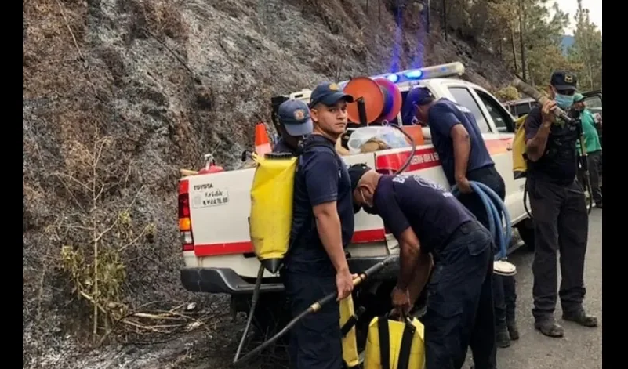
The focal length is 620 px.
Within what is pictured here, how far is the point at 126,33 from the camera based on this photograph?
795 centimetres

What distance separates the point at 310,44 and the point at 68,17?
6895mm

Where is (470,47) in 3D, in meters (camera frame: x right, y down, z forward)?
(6.38, -5.61, 25.23)

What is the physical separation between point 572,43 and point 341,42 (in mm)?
54080

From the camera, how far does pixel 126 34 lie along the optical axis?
7950 millimetres

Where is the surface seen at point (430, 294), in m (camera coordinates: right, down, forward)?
(0.63, 0.60, 3.35)

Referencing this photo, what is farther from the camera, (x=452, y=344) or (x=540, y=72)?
(x=540, y=72)

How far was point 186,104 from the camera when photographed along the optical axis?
7868mm

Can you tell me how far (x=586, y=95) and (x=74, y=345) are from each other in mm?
10089

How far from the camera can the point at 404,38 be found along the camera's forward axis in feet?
64.8

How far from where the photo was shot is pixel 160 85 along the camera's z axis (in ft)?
25.1

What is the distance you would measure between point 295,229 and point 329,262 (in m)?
0.26

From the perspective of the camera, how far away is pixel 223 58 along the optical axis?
974 centimetres

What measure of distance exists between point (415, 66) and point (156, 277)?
1498 cm

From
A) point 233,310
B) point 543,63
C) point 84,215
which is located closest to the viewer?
point 233,310

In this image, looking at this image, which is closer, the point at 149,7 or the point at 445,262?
the point at 445,262

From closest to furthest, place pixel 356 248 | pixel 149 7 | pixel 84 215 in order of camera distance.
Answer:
pixel 356 248 < pixel 84 215 < pixel 149 7

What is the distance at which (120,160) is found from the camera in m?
6.46

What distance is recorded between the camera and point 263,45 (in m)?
11.4

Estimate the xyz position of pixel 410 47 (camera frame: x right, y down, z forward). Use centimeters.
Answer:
(307, -437, 1964)

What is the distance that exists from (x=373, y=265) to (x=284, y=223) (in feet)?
2.44

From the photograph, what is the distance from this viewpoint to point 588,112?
9.93 meters

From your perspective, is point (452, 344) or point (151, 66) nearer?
point (452, 344)
